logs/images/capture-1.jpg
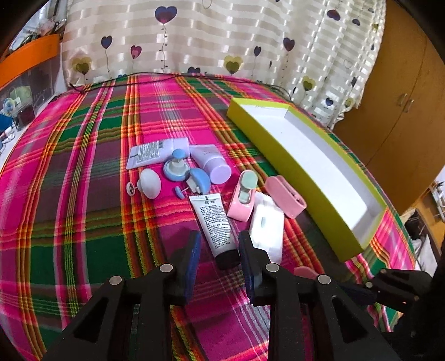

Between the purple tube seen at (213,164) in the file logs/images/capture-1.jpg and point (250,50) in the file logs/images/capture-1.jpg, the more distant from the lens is point (250,50) in the file logs/images/capture-1.jpg.
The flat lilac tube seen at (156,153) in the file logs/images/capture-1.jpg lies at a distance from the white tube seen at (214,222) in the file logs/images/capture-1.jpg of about 3.7 in.
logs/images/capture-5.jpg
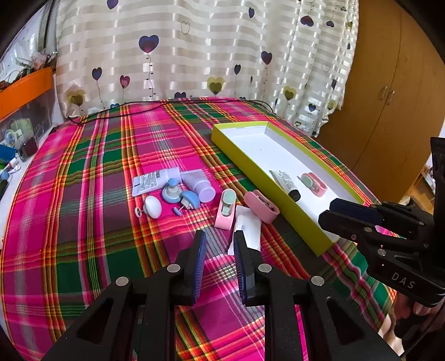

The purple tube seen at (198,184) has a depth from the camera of 8.2 in.
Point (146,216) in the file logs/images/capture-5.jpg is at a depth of 7.5 in.
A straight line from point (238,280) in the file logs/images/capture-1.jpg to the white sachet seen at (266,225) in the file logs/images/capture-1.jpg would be 2.1 in long.
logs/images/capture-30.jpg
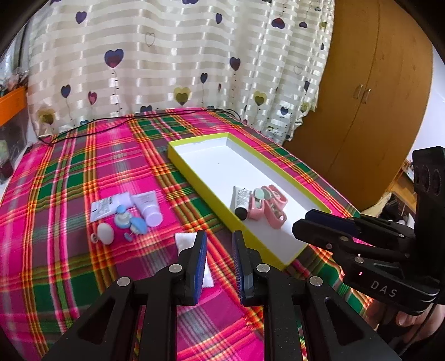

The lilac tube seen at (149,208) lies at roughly 7.8 in from the camera.
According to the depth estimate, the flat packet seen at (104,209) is 7.5 in from the camera.
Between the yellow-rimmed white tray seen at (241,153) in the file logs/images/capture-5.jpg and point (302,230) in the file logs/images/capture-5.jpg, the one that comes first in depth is point (302,230) in the file logs/images/capture-5.jpg.
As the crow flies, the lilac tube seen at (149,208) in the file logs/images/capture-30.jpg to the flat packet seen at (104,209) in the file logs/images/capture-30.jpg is 2.6 in.
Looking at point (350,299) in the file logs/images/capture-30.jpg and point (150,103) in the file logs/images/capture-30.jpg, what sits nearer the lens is point (350,299) in the file logs/images/capture-30.jpg.
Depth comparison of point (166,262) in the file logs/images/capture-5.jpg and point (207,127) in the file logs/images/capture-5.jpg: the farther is point (207,127) in the file logs/images/capture-5.jpg.
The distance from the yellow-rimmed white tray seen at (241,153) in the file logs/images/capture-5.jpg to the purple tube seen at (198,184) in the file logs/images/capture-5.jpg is 3.6 in.
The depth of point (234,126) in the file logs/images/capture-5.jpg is 13.2 in.
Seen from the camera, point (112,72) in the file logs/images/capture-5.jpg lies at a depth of 14.7 in.
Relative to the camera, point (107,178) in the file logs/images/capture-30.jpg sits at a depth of 9.8 in.
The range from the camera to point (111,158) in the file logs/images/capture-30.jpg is 11.5 in.
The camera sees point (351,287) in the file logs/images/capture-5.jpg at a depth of 5.8 in.
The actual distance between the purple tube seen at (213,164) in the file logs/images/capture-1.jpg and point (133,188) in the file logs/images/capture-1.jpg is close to 3.1 in.
